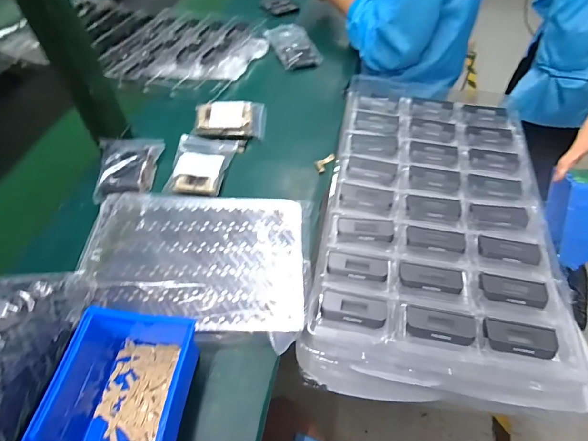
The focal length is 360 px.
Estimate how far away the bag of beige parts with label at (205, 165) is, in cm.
53.7
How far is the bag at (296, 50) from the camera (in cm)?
74.8
